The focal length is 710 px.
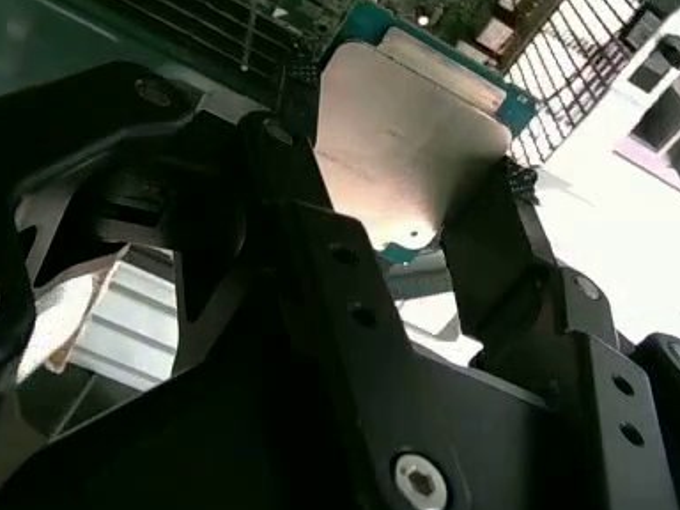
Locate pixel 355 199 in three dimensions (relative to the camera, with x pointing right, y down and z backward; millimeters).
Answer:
(3, -12, -155)

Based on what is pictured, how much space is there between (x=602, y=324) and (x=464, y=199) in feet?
0.171

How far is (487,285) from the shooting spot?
14.1 centimetres

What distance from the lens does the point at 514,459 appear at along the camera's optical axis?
0.267 feet

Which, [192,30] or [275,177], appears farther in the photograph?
[192,30]

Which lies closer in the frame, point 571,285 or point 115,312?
point 571,285

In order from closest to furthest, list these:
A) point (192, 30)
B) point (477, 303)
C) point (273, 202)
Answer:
point (273, 202)
point (477, 303)
point (192, 30)

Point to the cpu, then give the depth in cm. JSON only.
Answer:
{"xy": [402, 139], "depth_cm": 14.5}

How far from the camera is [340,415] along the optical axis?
0.220ft

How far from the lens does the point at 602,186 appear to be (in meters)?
0.445

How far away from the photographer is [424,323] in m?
0.291

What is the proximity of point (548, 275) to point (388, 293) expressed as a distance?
5.1 centimetres

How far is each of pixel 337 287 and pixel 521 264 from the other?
60mm

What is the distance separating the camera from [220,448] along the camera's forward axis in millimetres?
67

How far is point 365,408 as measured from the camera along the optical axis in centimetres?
6.8

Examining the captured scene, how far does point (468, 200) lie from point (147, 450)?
0.108m

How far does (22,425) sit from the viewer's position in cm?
6.8

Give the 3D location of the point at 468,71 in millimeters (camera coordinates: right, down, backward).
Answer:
(26, -37, -138)
